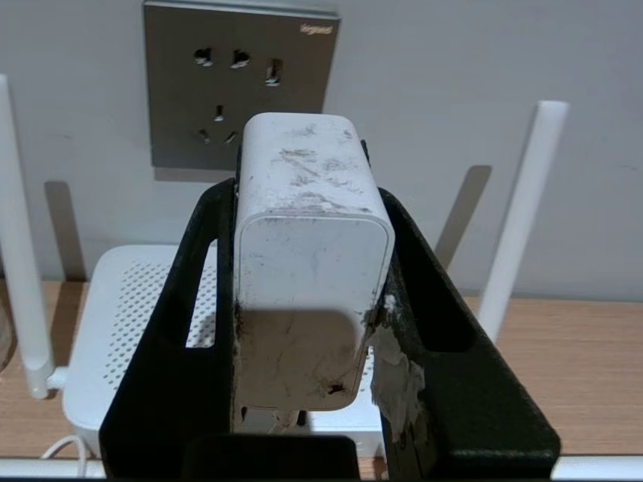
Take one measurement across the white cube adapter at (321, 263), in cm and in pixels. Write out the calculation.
Actual size ≈ 3.1 cm
Endpoints: (234, 258), (388, 268)
Apparent size = √((388 - 234)² + (268 - 258)²) = 154 px
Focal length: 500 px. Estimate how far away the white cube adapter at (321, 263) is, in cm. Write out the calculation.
Distance = focal length · actual size / apparent size = 500 · 3.1 / 154 = 10.1 cm
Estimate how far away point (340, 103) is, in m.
0.258
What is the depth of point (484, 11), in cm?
22.8
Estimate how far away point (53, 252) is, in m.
0.326
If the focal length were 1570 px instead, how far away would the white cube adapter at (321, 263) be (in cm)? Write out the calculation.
Distance = focal length · actual size / apparent size = 1570 · 3.1 / 154 = 31.6 cm
